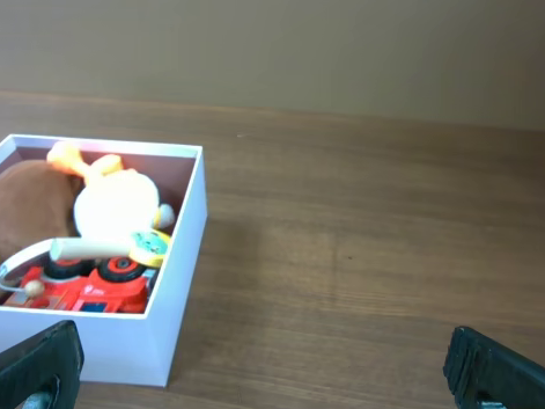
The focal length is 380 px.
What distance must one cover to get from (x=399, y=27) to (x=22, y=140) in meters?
0.509

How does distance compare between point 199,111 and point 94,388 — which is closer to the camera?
point 94,388

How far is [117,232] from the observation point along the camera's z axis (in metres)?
0.315

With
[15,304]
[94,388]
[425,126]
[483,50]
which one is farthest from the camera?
[425,126]

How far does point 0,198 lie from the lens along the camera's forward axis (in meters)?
0.301

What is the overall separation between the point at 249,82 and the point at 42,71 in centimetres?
35.0

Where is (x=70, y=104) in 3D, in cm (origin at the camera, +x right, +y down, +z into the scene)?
(-33.5, -16.5, 61.6)

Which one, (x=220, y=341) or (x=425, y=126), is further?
(x=425, y=126)

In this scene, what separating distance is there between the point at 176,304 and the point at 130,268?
0.047 metres

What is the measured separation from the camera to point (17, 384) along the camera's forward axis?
2.74 inches

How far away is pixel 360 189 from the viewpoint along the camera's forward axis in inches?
18.96

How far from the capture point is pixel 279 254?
15.34 inches

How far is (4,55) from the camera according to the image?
0.609 m

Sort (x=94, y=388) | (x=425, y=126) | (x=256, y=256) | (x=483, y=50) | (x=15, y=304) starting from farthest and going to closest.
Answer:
1. (x=425, y=126)
2. (x=483, y=50)
3. (x=256, y=256)
4. (x=94, y=388)
5. (x=15, y=304)

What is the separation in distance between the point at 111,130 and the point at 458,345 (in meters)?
0.567

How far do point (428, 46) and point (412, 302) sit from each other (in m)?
0.404

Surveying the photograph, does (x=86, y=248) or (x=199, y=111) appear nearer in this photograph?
(x=86, y=248)

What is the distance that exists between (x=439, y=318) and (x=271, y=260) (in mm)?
165

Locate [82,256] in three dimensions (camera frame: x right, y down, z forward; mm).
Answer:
(-134, 37, 265)

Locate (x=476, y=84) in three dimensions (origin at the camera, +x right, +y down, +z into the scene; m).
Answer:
(0.325, -0.192, 0.594)

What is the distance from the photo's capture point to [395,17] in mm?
540

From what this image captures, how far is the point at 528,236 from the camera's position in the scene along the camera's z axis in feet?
1.418

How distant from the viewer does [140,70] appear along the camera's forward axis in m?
0.613
